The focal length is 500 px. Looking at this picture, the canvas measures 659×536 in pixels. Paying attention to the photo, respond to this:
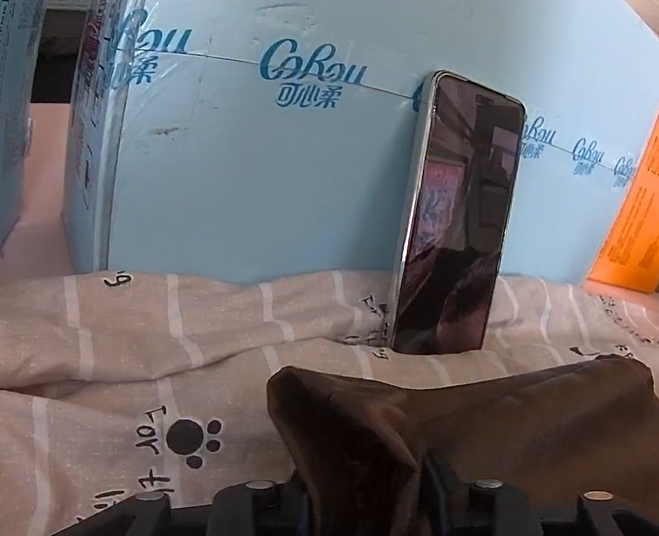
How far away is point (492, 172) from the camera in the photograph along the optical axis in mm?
271

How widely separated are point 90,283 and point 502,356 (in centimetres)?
22.1

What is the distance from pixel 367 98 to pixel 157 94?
10.0cm

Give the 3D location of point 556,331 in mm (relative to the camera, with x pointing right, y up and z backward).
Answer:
(167, -44, -343)

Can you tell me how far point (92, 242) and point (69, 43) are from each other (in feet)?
2.895

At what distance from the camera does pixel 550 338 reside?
33.4 centimetres

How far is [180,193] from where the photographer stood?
20.9 centimetres

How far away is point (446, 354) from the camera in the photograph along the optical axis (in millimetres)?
266

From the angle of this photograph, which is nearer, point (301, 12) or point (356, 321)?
point (301, 12)

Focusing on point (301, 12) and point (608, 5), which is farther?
point (608, 5)

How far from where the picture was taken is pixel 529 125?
30.7 cm

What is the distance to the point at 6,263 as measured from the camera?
0.894ft

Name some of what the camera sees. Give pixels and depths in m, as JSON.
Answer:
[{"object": "phone", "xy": [459, 214], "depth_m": 0.266}, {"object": "bedsheet", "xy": [104, 349], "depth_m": 0.173}, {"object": "blue box", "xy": [307, 11], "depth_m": 0.198}]

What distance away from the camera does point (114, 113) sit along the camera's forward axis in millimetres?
181

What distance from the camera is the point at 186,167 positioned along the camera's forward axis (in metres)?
0.205

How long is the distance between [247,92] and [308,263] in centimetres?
9.7

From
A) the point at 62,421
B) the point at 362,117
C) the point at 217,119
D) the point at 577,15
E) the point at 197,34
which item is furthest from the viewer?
the point at 577,15

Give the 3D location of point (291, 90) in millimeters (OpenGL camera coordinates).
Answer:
(-18, 79, -213)
